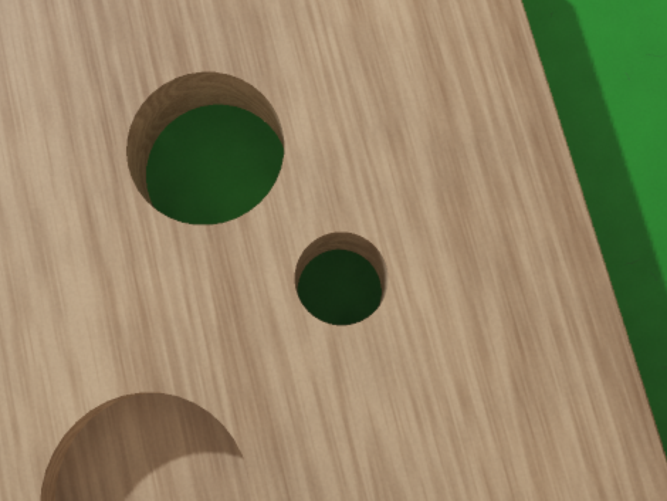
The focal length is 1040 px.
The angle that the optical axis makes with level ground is 82 deg.
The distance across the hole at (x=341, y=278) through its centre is 2.3 centimeters.
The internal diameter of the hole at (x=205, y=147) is 3.9 centimeters.
